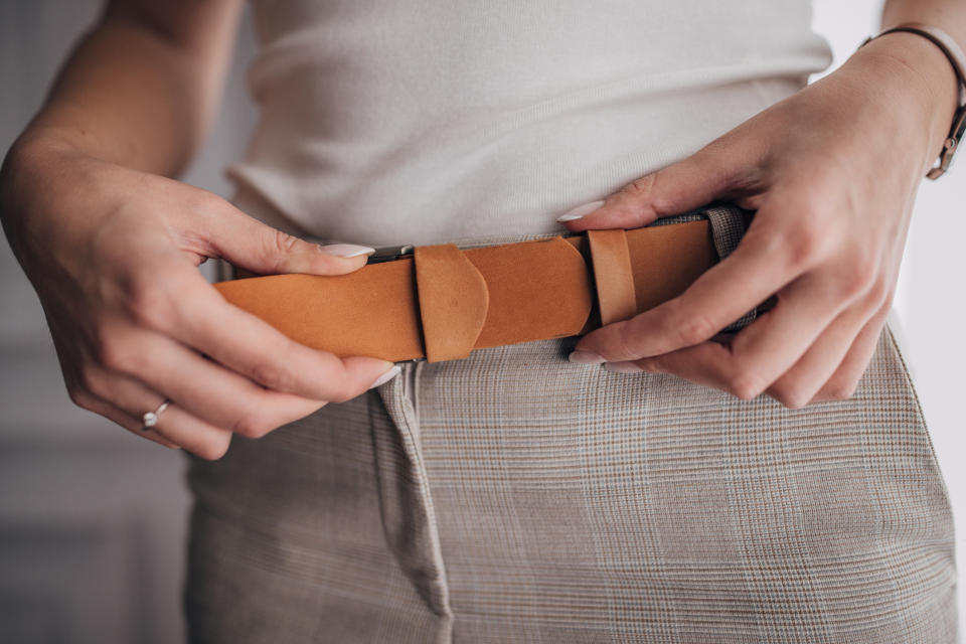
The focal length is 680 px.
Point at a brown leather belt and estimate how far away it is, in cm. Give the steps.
Position in the image: (480, 291)
Endpoints: (226, 299), (717, 259)
Apparent size = sqrt((717 - 226)**2 + (299 - 259)**2) = 493 px
Physical size ~ 18.7 cm
Depth = focal length * physical size / apparent size = 680 * 18.7 / 493 = 25.8 cm
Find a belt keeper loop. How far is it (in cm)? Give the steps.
Position in the image: (449, 301)
Endpoints: (442, 244), (456, 358)
Apparent size = sqrt((456 - 442)**2 + (358 - 244)**2) = 115 px
Physical size ~ 4.4 cm
Depth = focal length * physical size / apparent size = 680 * 4.4 / 115 = 26.0 cm
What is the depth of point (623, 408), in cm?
27.3
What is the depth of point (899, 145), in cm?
23.5
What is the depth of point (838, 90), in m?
0.242
